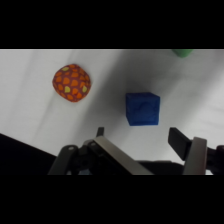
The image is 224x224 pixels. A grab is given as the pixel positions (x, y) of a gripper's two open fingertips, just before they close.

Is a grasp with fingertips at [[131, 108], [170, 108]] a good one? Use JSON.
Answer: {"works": false, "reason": "finger_hits_object"}

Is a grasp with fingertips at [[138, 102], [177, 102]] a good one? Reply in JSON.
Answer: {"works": false, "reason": "finger_hits_object"}

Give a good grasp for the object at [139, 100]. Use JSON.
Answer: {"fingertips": [[120, 99], [160, 110]]}

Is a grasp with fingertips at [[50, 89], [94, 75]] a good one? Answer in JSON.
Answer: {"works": true}

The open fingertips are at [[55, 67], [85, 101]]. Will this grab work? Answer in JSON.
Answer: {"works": true}

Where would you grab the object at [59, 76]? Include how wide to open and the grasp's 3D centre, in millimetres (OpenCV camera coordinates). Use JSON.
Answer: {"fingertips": [[65, 58], [81, 105]], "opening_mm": 89, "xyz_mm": [-74, -58, 232]}

